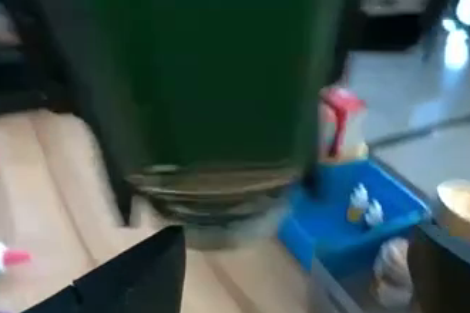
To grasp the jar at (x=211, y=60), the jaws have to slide left.
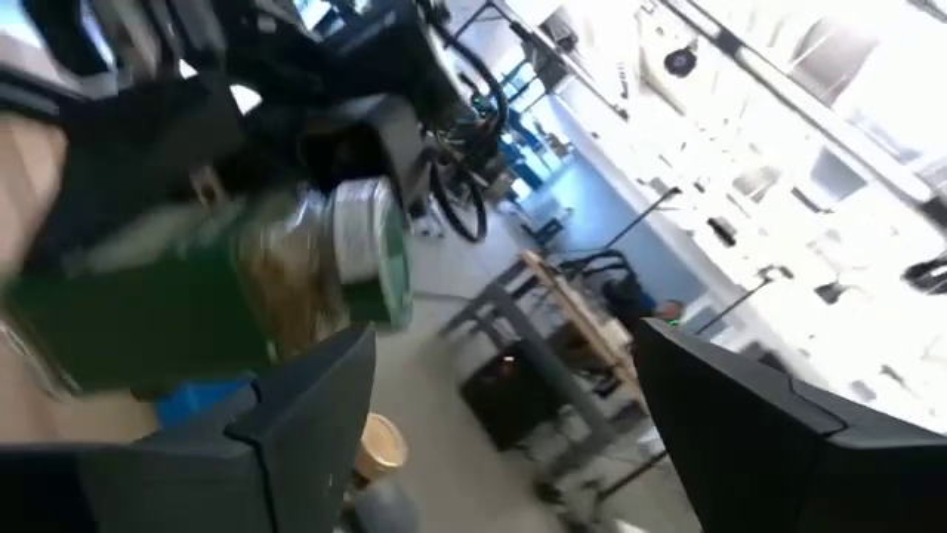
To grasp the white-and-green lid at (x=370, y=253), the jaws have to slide left.
